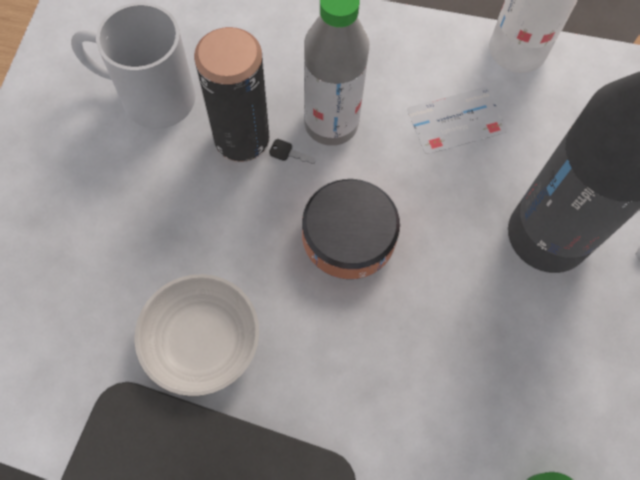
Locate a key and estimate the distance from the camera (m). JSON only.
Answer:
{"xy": [287, 152], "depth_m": 0.649}

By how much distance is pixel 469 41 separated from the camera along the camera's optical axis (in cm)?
70.5

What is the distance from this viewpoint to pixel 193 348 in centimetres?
57.7

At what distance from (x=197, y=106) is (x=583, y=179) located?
369 millimetres

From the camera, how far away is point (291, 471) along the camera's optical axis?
53.7cm

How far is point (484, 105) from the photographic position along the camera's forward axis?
676 millimetres

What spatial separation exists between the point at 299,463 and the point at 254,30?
1.398ft

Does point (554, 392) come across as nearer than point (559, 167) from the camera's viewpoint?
No

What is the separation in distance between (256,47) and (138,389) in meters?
0.288

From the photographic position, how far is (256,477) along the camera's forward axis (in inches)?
21.04

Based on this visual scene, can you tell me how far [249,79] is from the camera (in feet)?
1.746

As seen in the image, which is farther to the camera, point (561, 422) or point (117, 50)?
point (117, 50)

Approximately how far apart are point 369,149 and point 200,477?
0.328m

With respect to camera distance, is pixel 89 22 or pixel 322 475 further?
pixel 89 22

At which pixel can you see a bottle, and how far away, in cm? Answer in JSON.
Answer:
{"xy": [334, 72], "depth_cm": 54.8}

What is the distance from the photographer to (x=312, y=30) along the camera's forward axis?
54.1cm

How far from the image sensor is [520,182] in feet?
2.120

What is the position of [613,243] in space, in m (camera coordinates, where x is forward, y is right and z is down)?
(0.625, 0.266, 0.003)

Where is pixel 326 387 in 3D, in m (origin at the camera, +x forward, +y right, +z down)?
(0.571, 0.005, 0.122)
